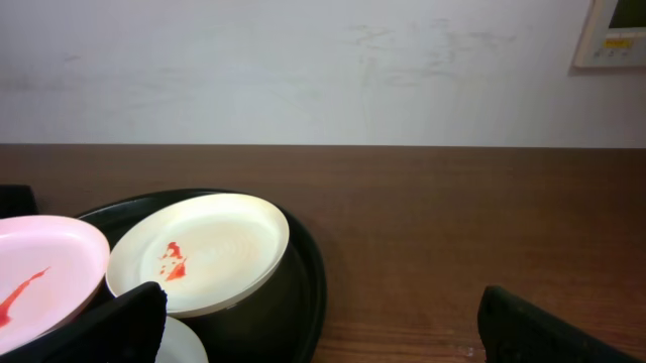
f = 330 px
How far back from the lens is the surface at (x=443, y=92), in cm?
57.6
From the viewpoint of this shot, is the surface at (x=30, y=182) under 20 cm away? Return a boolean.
false
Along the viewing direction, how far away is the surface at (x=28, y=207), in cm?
43.0
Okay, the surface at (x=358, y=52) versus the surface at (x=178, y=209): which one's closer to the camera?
surface at (x=178, y=209)
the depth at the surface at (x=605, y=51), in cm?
50.5
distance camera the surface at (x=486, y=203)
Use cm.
44.0
